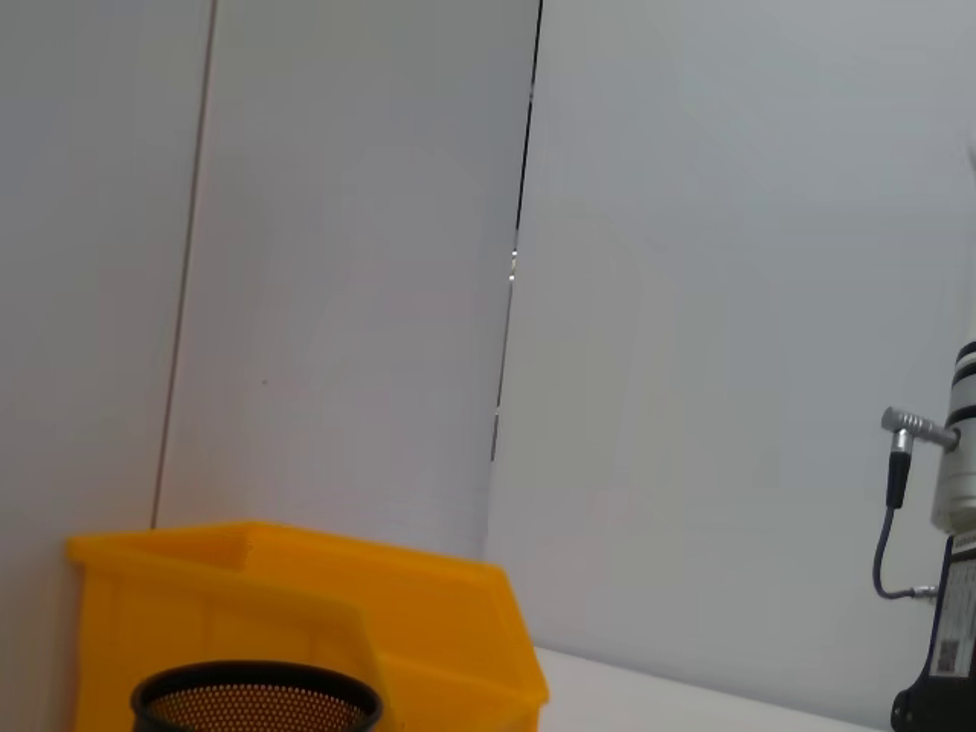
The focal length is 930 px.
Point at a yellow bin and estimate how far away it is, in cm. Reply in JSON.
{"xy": [424, 626], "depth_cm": 52.0}
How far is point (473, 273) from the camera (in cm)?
82.0
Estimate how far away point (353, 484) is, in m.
0.69
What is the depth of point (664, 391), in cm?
80.8
